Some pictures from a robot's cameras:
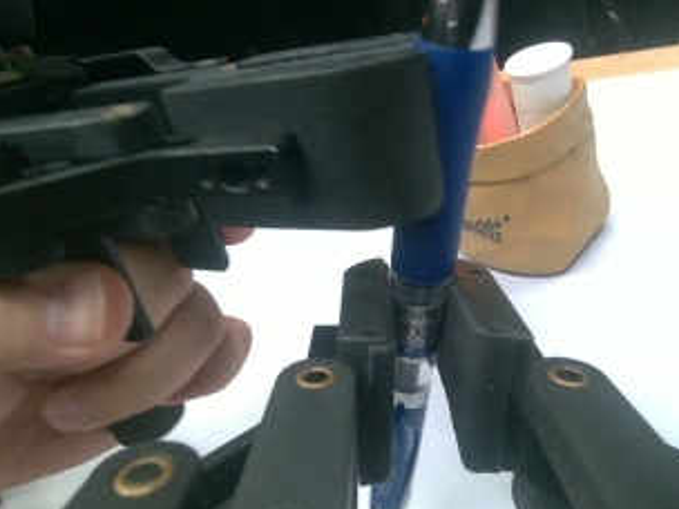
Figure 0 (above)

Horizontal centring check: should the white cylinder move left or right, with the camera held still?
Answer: left
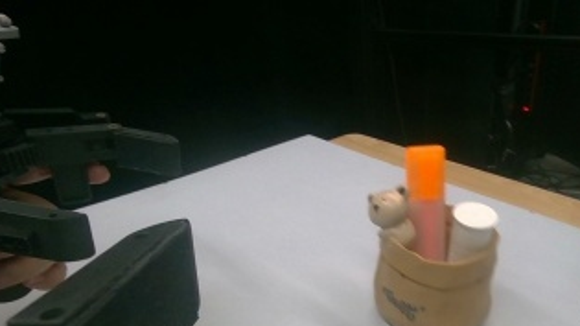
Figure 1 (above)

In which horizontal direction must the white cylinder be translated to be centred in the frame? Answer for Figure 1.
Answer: left
